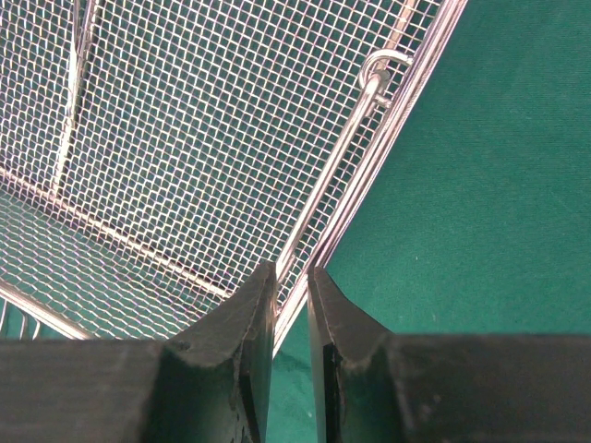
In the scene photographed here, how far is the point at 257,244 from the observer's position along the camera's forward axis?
0.790ft

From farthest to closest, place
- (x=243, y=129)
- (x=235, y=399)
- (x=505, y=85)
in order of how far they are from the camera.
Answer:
(x=243, y=129) → (x=505, y=85) → (x=235, y=399)

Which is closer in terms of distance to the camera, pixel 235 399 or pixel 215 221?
pixel 235 399

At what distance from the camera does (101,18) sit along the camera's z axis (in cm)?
22.4

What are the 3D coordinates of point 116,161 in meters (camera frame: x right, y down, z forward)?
(-0.108, -0.037, 0.245)

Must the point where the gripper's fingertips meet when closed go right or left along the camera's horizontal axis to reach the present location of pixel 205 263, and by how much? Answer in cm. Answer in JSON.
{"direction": "left", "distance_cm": 5.6}

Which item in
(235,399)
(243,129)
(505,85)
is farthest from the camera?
(243,129)

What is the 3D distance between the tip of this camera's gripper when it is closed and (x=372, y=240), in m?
0.09

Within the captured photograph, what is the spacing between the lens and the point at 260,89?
0.707 feet

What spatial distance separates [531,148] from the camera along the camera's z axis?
19.7 cm

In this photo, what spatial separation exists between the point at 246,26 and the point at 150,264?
6.03 inches

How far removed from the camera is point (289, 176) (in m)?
0.22

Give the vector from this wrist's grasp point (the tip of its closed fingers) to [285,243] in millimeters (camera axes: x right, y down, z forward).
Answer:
(-5, -7, 85)

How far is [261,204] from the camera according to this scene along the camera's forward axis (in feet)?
0.77

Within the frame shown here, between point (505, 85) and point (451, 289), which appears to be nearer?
point (505, 85)

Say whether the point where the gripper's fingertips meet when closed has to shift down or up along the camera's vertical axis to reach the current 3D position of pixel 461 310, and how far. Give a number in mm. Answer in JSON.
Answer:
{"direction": "down", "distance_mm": 31}

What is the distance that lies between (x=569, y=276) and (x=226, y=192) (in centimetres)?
19.3

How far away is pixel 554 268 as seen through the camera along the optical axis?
0.21 meters

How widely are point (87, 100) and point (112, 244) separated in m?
0.09

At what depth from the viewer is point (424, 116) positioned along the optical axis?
20.5cm

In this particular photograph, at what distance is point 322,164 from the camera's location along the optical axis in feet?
0.72

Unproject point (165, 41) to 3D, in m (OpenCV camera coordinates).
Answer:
(-0.070, -0.098, 0.218)

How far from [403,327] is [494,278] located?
0.06 meters

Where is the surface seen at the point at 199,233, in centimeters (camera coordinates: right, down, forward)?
(-5.8, 0.8, 24.7)

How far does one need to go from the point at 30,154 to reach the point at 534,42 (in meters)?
0.29

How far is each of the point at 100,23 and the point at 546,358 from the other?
0.855 feet

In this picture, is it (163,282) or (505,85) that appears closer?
(505,85)
